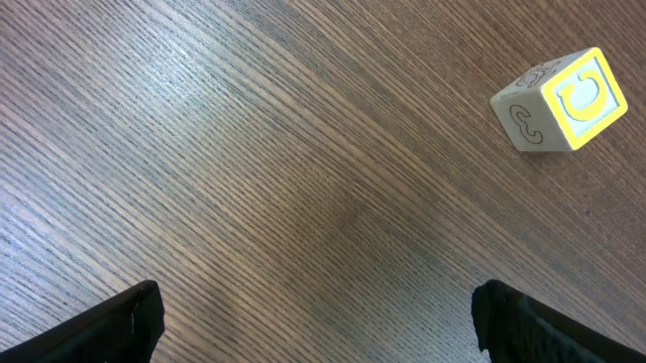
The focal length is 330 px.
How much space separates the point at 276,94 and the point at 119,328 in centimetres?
10.0

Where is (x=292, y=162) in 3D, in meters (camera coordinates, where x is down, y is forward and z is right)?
(-0.008, 0.143, -0.014)

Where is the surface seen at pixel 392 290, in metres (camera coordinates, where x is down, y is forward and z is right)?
(0.051, 0.154, 0.032)

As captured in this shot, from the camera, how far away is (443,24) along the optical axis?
0.148m

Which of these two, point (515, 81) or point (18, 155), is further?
point (515, 81)

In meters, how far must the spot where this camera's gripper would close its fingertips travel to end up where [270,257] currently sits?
0.055

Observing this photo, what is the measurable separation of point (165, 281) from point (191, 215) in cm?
3.1

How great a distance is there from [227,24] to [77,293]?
0.128 meters

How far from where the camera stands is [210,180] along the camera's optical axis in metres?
0.139

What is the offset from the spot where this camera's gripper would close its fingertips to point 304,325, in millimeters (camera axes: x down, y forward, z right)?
(32, 54, -8)

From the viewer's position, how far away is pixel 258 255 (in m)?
0.144

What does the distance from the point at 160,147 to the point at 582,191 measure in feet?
0.663

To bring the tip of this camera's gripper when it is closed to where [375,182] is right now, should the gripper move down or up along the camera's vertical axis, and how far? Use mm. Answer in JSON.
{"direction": "up", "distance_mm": 34}

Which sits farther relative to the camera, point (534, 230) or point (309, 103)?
point (534, 230)

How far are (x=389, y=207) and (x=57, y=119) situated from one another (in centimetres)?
14.2

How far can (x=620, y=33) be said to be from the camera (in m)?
0.161

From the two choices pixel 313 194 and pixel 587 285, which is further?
pixel 587 285

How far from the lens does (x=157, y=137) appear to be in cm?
13.5

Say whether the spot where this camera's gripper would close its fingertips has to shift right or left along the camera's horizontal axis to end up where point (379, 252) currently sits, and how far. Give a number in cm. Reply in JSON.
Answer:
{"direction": "right", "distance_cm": 2.6}

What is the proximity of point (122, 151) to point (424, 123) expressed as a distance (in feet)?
0.427

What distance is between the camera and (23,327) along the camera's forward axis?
0.133m

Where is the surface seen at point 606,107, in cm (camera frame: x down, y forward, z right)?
(-2.9, 12.7, 11.0)

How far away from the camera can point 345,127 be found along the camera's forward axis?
0.477ft

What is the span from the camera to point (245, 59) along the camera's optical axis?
0.450ft

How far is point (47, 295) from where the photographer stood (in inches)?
5.23
